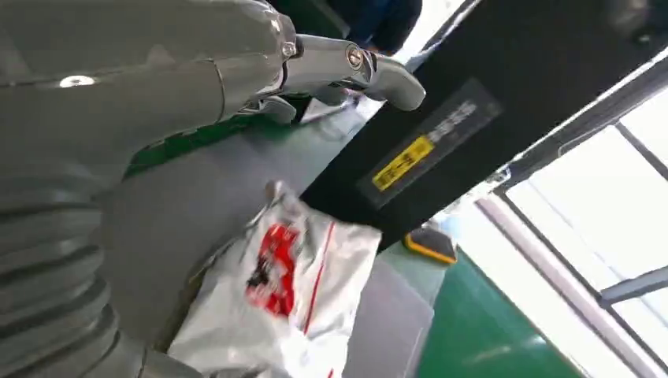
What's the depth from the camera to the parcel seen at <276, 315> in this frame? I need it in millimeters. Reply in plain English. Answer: The depth of the parcel seen at <276, 315> is 282 millimeters.
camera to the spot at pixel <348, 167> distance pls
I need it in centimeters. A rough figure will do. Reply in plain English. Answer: In camera coordinates, the spot at pixel <348, 167> has a depth of 42 centimeters.
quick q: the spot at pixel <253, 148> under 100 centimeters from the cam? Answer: Yes.
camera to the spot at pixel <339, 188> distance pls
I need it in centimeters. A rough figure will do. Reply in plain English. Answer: Measured from the camera, the spot at pixel <339, 188> is 44 centimeters away.
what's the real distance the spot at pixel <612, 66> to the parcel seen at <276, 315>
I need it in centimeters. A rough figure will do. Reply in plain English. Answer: The direct distance between the spot at pixel <612, 66> and the parcel seen at <276, 315> works out to 35 centimeters.
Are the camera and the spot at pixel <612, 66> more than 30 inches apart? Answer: No.
